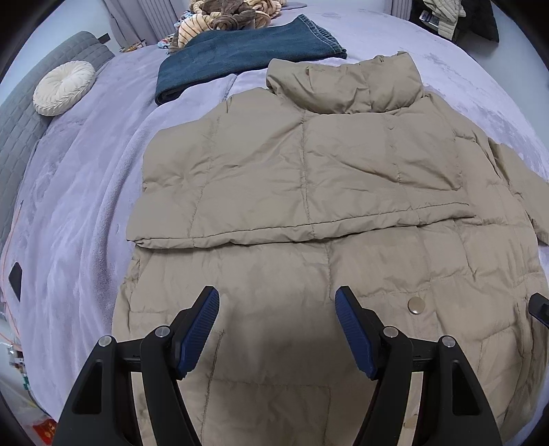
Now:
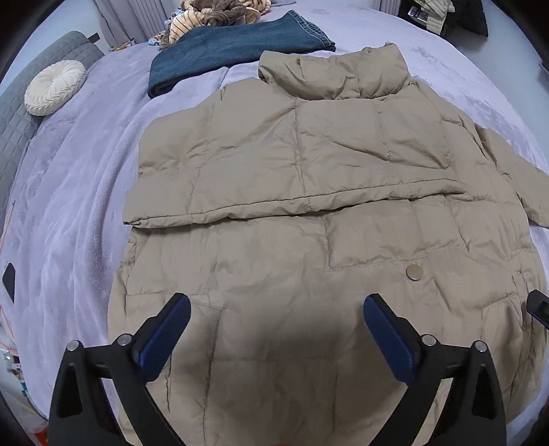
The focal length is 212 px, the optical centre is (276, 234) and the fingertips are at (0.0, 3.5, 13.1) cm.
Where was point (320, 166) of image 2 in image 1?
[326, 191]
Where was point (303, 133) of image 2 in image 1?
[310, 153]
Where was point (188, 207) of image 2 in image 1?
[190, 230]
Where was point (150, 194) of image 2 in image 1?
[153, 212]
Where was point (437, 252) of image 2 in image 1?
[442, 282]
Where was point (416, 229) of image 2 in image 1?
[422, 259]
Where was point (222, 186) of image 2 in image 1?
[224, 209]
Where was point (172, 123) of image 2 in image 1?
[176, 137]
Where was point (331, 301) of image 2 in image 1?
[329, 333]
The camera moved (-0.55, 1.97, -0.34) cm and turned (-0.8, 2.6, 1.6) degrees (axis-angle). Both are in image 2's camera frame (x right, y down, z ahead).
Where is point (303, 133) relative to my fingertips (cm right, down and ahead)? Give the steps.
Same point in image 1: (310, 153)
Lens distortion: too large to triangulate
Depth by eye ≈ 19.8 cm
Right of the camera ≈ 2.8 cm
Down from the camera ≈ -10.2 cm
Offset = (right, down, depth) - fingertips = (2.8, -10.2, 19.8) - (0.0, 3.5, 13.1) = (2.8, -13.7, 6.7) cm
Between the fingers? no
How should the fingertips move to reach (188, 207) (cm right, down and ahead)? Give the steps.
Same point in image 1: (190, 230)
Lens distortion: small
Corrected for the turn = (190, 230) rotated by (0.8, -2.6, -1.6) degrees = (178, 230)
Parallax in y = 230 - 207 = 23 px
Pixels from centre = 230 - 234 = -4 px
Depth = (focal length × move down - pixels from centre × move ahead) / parallax = (212 × 1.97 - (-4) × (-0.34)) / 23 = (417.64 - 1.36) / 23 = 416.28 / 23 = 18.1 cm
Right of the camera ≈ -8.0 cm
Down from the camera ≈ -2.4 cm
Offset = (right, down, depth) - fingertips = (-8.0, -2.4, 18.1) - (0.0, 3.5, 13.1) = (-8.0, -5.9, 5.0) cm
Between the fingers? no
